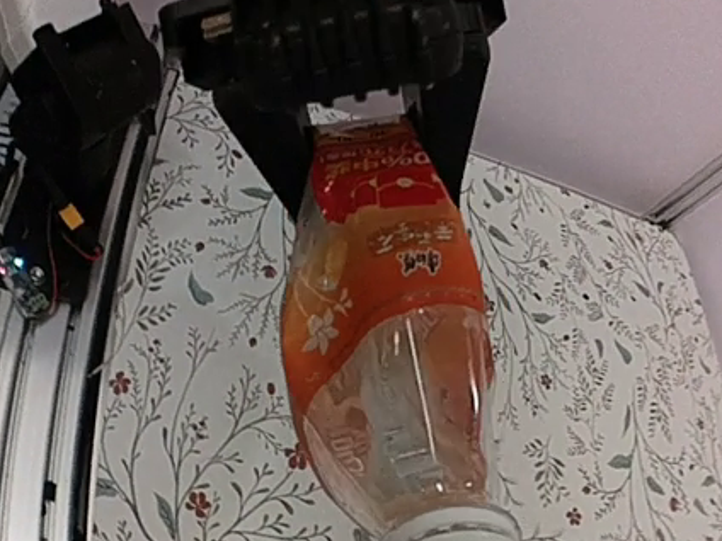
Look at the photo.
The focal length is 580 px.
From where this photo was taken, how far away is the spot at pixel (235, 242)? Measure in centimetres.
44.5 centimeters

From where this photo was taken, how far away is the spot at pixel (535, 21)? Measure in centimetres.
54.6 centimeters

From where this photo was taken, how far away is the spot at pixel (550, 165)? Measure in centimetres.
73.6 centimeters

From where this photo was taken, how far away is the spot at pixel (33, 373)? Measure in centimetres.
32.8 centimeters

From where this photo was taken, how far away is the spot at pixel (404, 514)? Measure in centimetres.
11.0 centimeters

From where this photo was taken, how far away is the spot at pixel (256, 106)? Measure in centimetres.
14.8 centimeters

